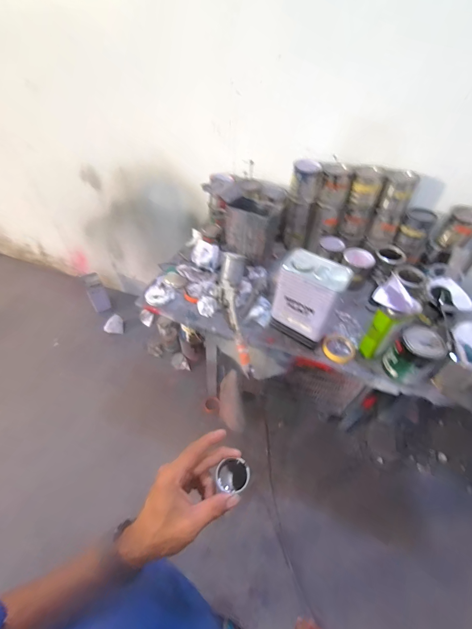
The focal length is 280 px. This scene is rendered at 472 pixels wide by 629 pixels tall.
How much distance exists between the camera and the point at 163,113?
1200 mm

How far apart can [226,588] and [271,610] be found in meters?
0.17

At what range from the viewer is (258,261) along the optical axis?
3.236 feet

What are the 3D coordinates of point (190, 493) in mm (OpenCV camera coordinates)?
(-60, 235, 365)

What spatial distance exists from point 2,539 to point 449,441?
209.8 centimetres

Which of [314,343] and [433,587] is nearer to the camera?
[314,343]

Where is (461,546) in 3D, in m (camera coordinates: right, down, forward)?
(0.934, 0.957, 1.148)

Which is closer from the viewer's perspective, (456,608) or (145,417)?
(456,608)

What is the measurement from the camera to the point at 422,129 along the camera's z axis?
2.845 ft

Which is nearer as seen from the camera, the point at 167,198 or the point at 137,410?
the point at 167,198

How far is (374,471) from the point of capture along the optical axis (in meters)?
1.31

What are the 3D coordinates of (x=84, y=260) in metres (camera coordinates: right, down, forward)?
(-1.097, -0.393, 2.013)

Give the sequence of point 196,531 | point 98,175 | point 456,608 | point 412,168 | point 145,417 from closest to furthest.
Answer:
point 196,531, point 412,168, point 456,608, point 98,175, point 145,417

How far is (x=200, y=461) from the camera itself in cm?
34.2

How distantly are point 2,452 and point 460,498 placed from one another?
2.17 m

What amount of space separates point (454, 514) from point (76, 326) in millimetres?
2238

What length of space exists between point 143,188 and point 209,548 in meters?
1.66

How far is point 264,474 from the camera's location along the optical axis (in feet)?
4.02

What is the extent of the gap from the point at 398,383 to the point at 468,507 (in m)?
0.97

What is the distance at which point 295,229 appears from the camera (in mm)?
1104

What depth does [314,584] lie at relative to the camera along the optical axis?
45.16 inches

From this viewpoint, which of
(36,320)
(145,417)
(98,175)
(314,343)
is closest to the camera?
(314,343)

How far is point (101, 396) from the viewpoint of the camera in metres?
1.68
